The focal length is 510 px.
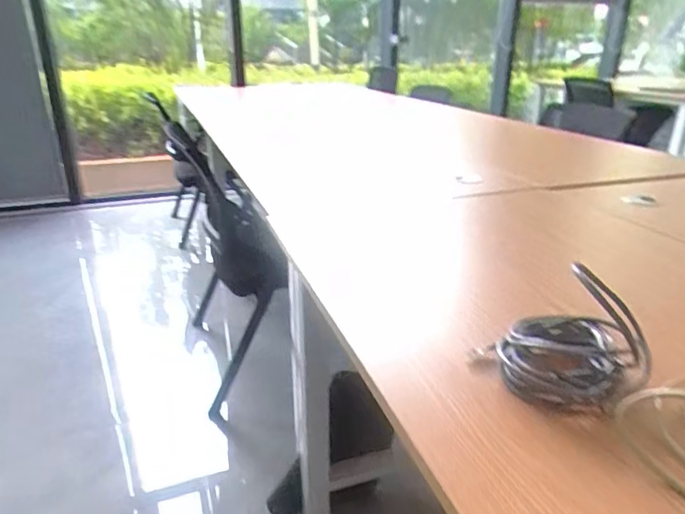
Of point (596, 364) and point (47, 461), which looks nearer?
point (596, 364)

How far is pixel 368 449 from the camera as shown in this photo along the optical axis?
1092 mm

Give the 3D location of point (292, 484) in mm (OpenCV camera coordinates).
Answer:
(-110, 497, 1116)

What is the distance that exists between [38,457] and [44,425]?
11.8cm

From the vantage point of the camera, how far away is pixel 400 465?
3.516ft

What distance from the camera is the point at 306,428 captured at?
3.609ft

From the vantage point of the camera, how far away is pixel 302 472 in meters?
1.112

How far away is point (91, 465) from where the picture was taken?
1283mm

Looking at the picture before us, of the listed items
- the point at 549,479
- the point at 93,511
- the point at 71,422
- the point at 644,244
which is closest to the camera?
the point at 549,479

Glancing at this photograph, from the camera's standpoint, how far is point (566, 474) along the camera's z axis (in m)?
0.375

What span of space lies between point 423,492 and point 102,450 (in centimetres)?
81.8

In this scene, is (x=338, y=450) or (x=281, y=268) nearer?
(x=338, y=450)

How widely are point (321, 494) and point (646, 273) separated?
2.589 feet

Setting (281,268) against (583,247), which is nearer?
(583,247)

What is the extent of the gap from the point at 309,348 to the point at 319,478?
32.2 centimetres

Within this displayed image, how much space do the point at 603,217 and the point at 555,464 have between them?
0.804 metres

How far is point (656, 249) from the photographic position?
0.918 m

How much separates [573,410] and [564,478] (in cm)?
7.2

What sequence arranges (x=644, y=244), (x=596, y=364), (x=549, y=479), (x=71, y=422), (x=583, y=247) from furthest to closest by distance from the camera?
1. (x=71, y=422)
2. (x=583, y=247)
3. (x=644, y=244)
4. (x=596, y=364)
5. (x=549, y=479)

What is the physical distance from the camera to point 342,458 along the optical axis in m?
1.102

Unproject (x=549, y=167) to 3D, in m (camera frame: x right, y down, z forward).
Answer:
(0.650, -0.282, 1.605)

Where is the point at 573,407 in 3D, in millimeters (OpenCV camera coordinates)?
(194, 126, 429)

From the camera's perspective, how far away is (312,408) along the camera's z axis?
3.544 feet
